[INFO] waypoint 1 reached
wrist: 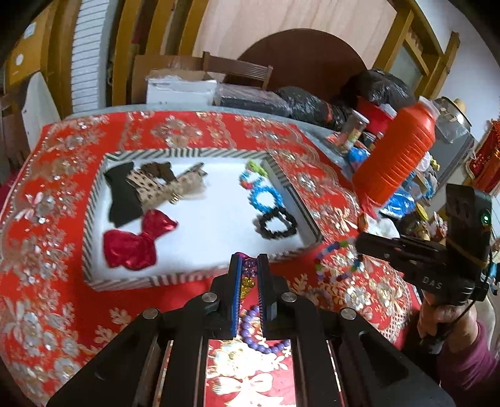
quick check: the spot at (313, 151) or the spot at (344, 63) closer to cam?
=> I'd say the spot at (313, 151).
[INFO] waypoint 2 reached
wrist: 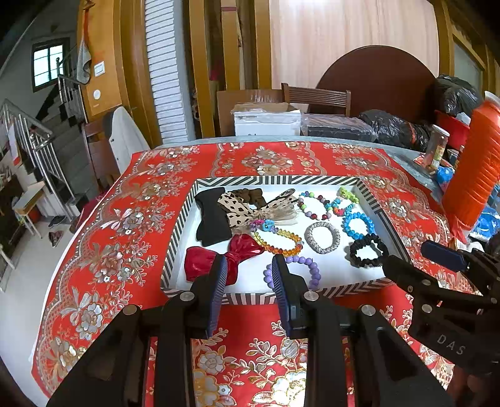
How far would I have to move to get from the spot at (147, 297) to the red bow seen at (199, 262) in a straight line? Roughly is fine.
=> It's about 4 inches.
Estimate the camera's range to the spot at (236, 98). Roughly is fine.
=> Depth: 36 inches.
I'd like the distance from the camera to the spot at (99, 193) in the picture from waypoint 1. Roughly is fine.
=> The depth is 9 inches.
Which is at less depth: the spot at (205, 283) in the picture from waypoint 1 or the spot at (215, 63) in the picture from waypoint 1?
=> The spot at (205, 283) in the picture from waypoint 1 is nearer.
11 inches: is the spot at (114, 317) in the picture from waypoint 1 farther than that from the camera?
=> No
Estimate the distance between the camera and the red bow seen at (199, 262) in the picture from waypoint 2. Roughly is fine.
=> Approximately 9 inches.
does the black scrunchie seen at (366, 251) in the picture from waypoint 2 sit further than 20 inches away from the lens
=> No
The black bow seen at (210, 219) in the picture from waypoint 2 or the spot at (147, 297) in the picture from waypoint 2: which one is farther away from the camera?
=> Probably the black bow seen at (210, 219) in the picture from waypoint 2.
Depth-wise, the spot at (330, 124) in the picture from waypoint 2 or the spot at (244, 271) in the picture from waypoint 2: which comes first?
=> I'd say the spot at (244, 271) in the picture from waypoint 2.
